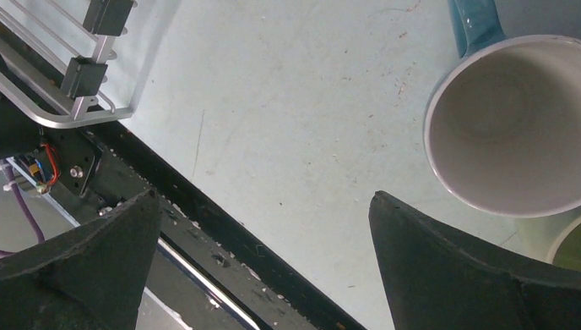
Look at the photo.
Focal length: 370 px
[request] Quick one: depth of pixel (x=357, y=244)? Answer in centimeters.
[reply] 32.4cm.
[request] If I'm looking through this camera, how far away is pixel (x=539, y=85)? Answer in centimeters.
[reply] 22.7cm.
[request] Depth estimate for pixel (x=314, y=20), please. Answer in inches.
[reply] 11.1in.
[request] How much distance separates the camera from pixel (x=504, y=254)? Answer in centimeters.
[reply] 8.8cm.
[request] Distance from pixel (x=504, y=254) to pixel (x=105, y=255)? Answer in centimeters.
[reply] 10.0cm.
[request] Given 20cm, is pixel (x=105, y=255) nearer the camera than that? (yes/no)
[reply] Yes.
